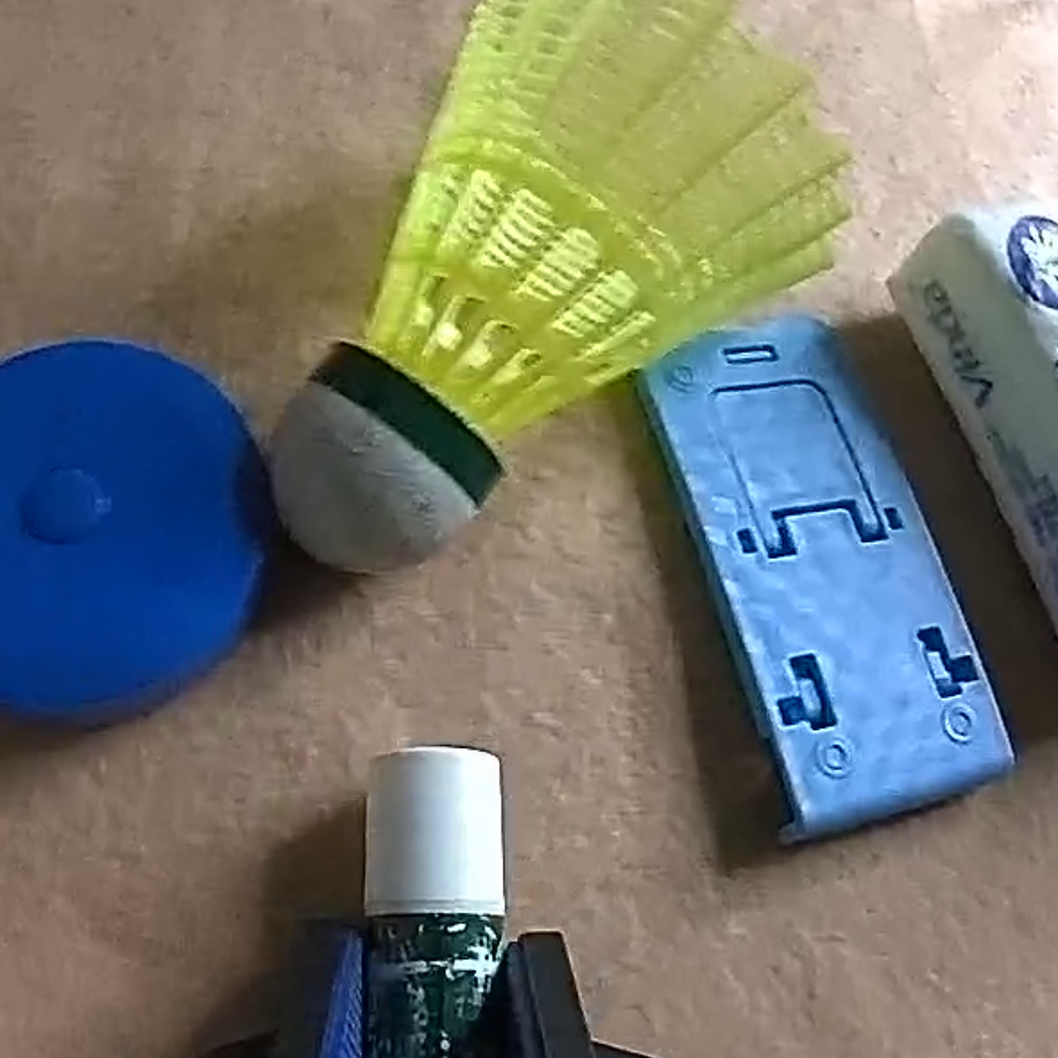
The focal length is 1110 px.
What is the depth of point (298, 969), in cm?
10.8
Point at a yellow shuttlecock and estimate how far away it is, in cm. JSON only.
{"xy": [629, 170], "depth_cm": 11.6}
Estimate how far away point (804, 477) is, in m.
0.135
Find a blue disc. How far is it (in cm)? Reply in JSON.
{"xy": [72, 520], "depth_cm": 11.5}
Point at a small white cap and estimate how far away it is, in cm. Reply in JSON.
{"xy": [430, 802], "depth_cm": 11.3}
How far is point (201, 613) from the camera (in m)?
0.115
